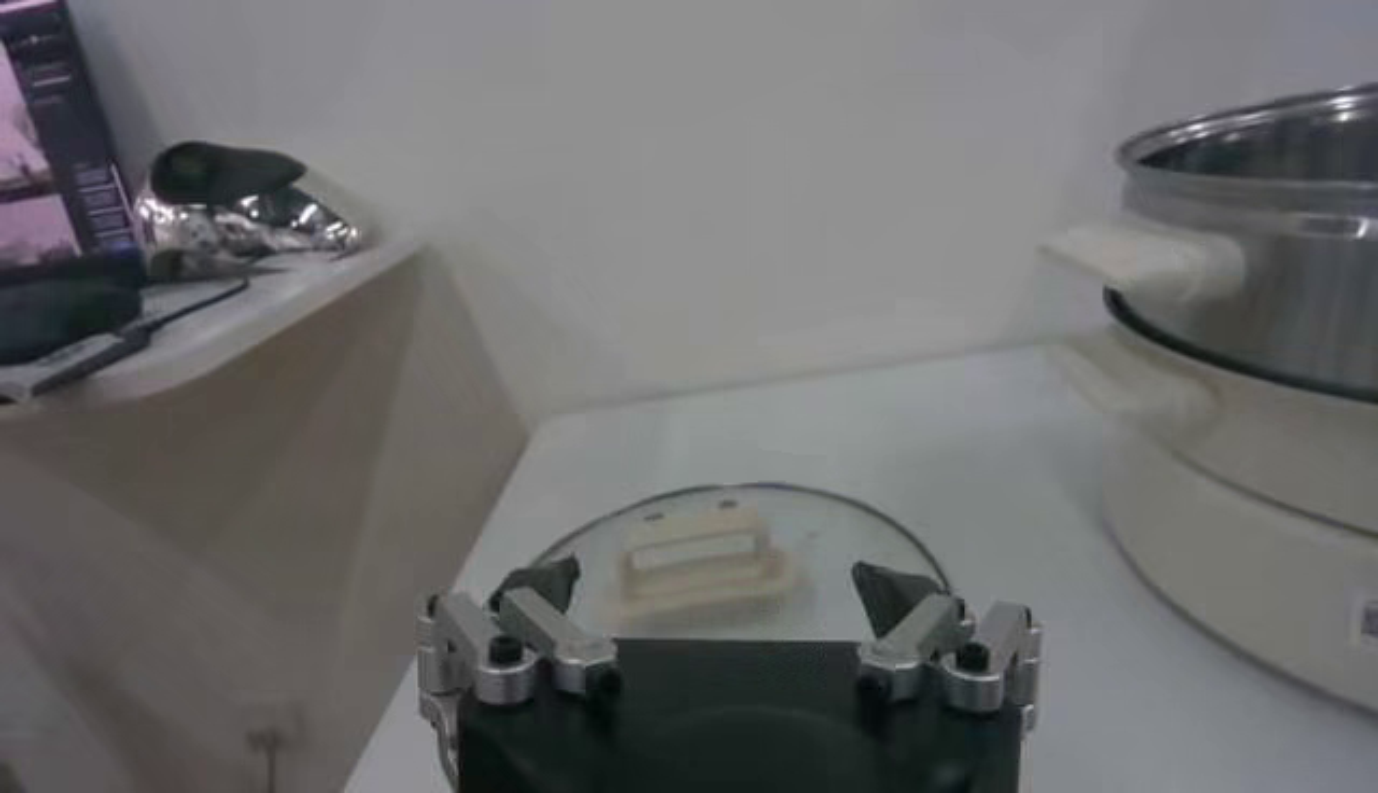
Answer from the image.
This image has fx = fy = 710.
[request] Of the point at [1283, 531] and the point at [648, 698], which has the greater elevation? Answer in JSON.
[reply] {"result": "point at [648, 698]"}
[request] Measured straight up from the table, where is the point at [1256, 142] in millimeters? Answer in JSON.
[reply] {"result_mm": 200}
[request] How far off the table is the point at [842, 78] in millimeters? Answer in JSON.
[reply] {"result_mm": 261}
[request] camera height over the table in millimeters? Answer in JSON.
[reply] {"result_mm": 297}
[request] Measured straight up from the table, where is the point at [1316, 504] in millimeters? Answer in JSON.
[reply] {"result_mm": 100}
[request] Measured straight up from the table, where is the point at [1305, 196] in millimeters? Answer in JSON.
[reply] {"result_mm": 219}
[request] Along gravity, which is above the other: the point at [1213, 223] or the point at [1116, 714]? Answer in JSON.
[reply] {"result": "point at [1213, 223]"}
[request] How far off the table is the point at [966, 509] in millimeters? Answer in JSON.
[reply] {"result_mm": 0}
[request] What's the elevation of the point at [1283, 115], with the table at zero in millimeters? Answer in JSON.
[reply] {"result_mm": 211}
